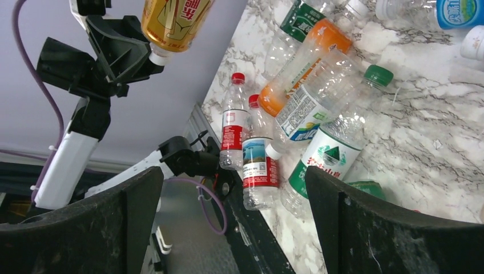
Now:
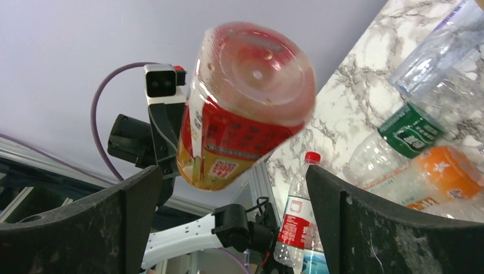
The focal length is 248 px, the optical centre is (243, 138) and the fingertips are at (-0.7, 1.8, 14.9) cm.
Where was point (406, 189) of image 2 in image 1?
[303, 58]
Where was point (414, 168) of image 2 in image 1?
[306, 40]
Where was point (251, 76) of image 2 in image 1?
out of view
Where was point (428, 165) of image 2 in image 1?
[314, 33]
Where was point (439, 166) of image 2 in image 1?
[320, 31]
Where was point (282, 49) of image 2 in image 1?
out of view
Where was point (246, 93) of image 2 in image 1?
out of view
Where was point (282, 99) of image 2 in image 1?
out of view
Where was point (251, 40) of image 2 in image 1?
out of view
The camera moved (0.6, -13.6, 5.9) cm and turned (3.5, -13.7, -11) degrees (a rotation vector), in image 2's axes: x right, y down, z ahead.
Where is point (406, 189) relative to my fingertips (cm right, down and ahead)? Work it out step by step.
In image 1: (303, 58)
Lens distortion: small
Without the rotation = (303, 58) rotated by (-3.5, 13.7, 11) degrees = (384, 87)
Shift in y = 87 - 189 = -102 px
Pixels from centre = 87 - 138 = -51 px
Depth = (focal length * move down - pixels from centre * move ahead) / shift = (248 * (-13.6) - (-51) * 5.9) / (-102) = (-3372.8 - (-300.9)) / (-102) = -3071.9 / (-102) = 30.1 cm
Right of the camera ≈ 20.0 cm
Down from the camera ≈ 6.3 cm
Offset = (right, down, depth) - fingertips = (20.0, 6.3, 30.1) - (-0.7, 1.8, 14.9) = (20.7, 4.5, 15.2) cm
Between the fingers? no
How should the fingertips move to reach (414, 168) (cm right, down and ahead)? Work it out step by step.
In image 1: (306, 40)
Lens distortion: small
Without the rotation = (306, 40) rotated by (-3.5, 13.7, 11) degrees = (390, 69)
Shift in y = 69 - 168 = -99 px
Pixels from centre = 69 - 138 = -69 px
Depth = (focal length * move down - pixels from centre * move ahead) / shift = (248 * (-13.6) - (-69) * 5.9) / (-99) = (-3372.8 - (-407.1)) / (-99) = -2965.7 / (-99) = 30.0 cm
Right of the camera ≈ 21.0 cm
Down from the camera ≈ 3.7 cm
Offset = (right, down, depth) - fingertips = (21.0, 3.7, 30.0) - (-0.7, 1.8, 14.9) = (21.7, 1.9, 15.1) cm
Between the fingers? no
